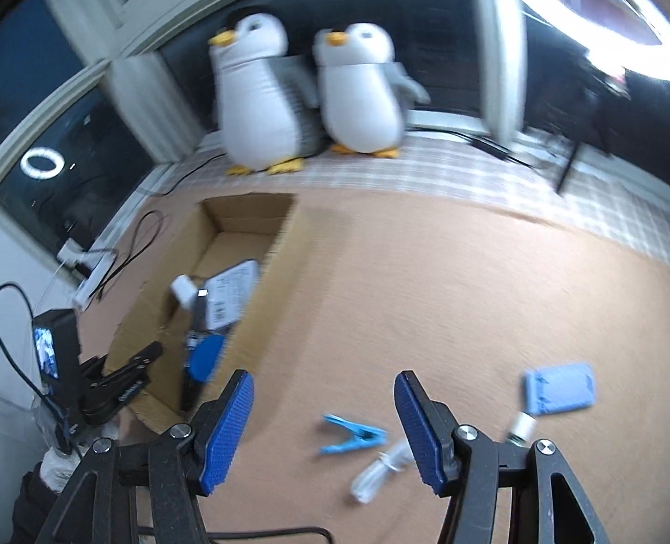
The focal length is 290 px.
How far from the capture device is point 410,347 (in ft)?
0.777

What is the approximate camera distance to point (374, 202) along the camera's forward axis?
348 millimetres

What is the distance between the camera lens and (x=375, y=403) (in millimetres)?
216

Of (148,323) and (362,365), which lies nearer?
(362,365)

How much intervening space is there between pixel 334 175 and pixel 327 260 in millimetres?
160

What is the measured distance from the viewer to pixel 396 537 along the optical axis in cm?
14.5

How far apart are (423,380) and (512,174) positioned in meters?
0.309

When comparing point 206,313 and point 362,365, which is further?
point 206,313

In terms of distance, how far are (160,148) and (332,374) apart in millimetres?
703

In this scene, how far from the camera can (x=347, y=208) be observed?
1.160ft

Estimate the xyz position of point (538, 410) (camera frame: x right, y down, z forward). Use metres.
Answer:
(0.170, 0.107, 0.170)

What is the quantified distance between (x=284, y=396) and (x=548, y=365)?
24.3cm

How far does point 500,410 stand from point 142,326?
1.279ft

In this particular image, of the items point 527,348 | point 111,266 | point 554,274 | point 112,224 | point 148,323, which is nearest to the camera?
point 527,348

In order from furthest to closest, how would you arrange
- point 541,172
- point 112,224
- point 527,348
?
point 112,224 > point 541,172 > point 527,348

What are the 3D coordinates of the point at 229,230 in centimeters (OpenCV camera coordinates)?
(-14.8, -6.1, 38.1)

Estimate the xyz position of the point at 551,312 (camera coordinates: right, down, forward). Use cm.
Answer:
(21.0, 3.3, 21.4)

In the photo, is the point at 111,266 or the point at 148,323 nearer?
the point at 148,323

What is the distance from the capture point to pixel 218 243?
373 millimetres

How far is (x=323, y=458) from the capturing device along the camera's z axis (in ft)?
0.650

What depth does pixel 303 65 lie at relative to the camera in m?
0.354

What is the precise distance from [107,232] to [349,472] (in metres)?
0.686

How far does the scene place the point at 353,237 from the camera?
1.063 feet
